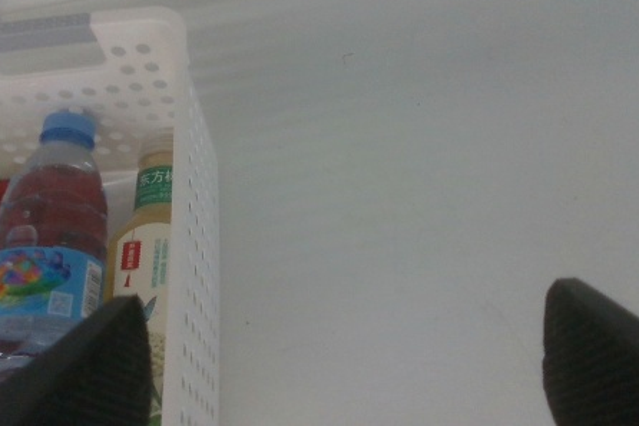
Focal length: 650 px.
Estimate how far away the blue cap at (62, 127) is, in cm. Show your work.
True size ≈ 3.3 cm
Edges: (43, 125), (94, 131)
Size in the image = √((94 - 43)² + (131 - 125)²) = 51 px
Distance = focal length × true size / size in the image = 650 × 3.3 / 51 = 42.1 cm
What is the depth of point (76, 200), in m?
0.386
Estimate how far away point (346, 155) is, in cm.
49.7
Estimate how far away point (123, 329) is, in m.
0.100
